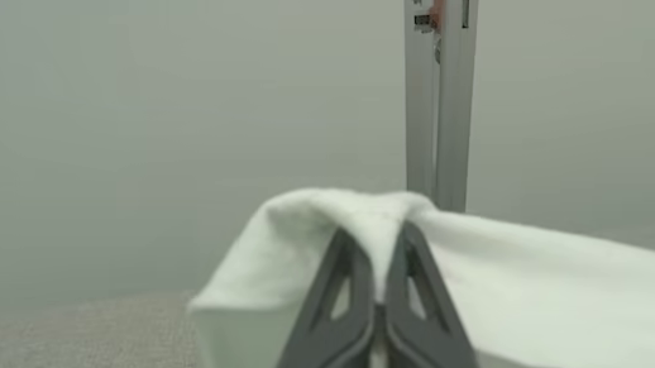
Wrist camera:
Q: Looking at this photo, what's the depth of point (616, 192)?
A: 768 millimeters
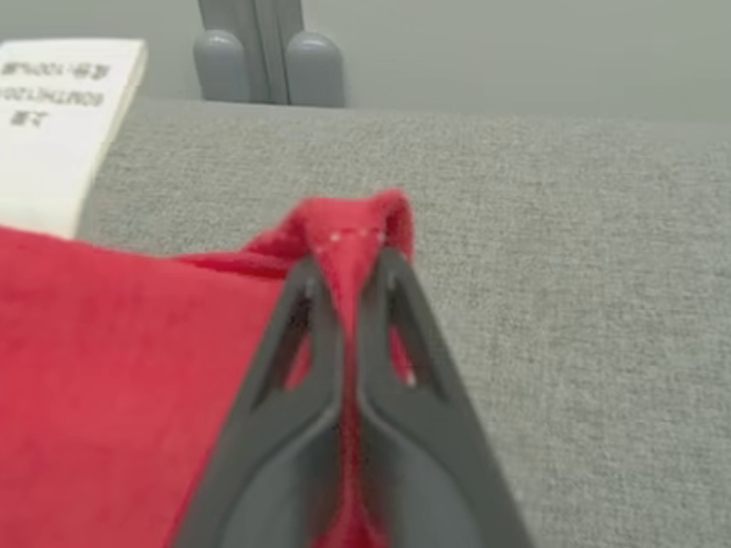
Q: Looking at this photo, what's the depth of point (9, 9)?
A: 617 millimeters
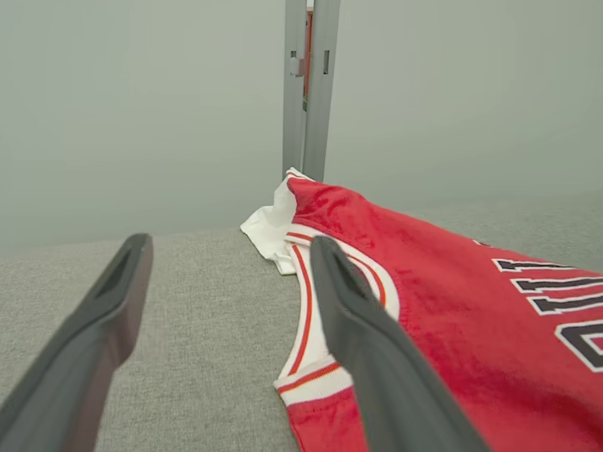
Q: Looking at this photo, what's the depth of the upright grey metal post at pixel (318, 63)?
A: 619 millimeters
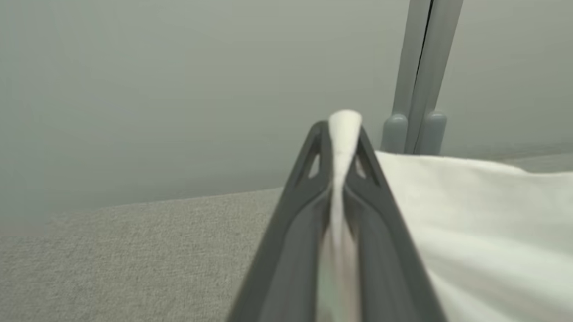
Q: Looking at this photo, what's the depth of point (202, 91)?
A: 507 millimeters
